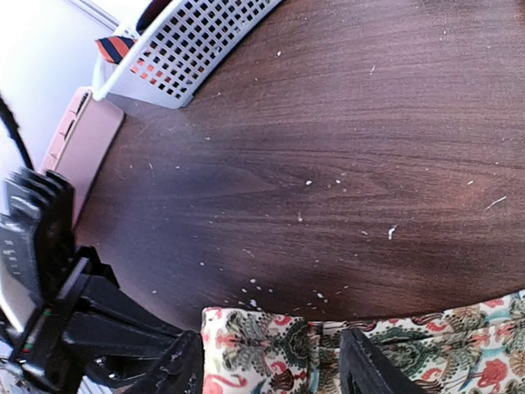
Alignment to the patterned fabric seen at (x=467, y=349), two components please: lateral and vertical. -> 9.6 centimetres to the right, 2.0 centimetres down
